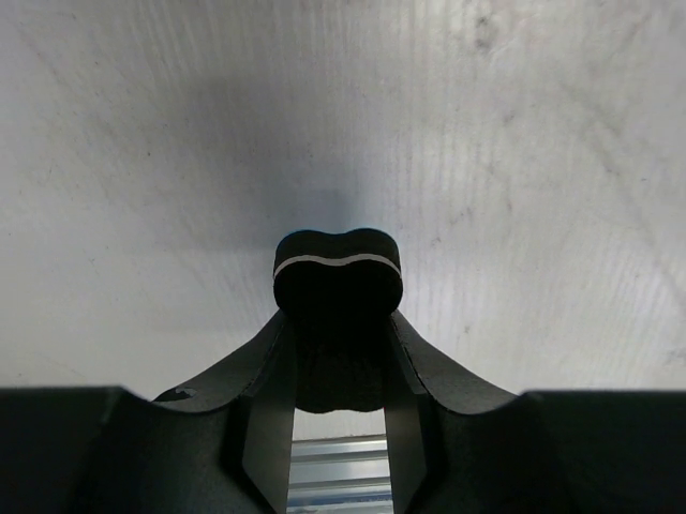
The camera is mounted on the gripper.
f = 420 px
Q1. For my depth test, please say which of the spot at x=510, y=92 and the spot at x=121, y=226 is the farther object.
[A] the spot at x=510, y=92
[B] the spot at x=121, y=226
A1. B

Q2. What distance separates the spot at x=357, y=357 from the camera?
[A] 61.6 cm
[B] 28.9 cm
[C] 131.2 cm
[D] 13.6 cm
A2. D

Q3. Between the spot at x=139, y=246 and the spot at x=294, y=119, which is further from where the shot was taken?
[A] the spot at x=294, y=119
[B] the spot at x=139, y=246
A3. B

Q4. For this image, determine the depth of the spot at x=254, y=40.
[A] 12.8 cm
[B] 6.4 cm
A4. A

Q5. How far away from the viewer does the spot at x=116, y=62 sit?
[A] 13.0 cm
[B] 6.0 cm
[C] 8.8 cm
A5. A

